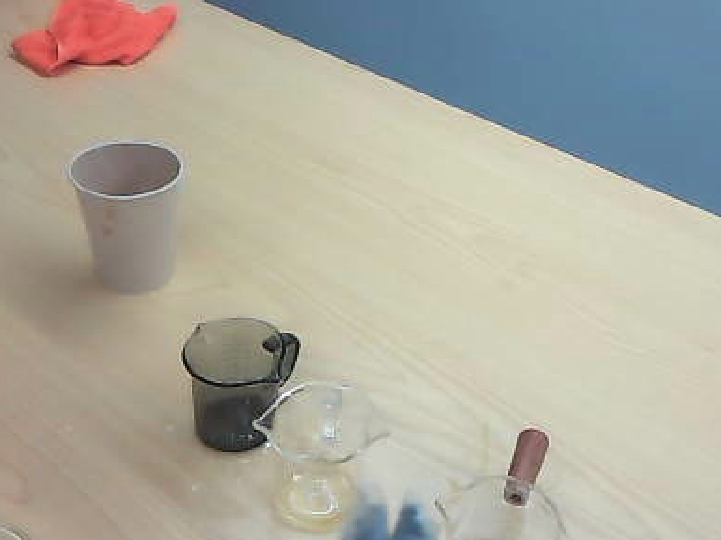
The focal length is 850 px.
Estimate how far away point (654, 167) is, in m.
1.862
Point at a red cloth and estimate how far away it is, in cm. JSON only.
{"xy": [94, 30], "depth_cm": 93.9}
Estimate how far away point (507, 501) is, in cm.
47.6
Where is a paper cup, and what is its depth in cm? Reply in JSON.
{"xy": [127, 180], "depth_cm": 63.7}
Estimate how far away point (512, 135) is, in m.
0.916
